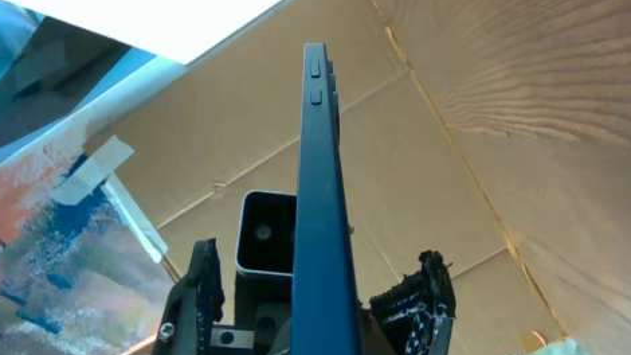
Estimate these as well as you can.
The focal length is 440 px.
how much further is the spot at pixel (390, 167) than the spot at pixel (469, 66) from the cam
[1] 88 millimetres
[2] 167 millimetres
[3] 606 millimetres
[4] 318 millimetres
4
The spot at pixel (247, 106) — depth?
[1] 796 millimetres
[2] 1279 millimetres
1
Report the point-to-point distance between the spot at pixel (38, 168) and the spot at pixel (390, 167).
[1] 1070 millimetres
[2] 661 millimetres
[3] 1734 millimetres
2
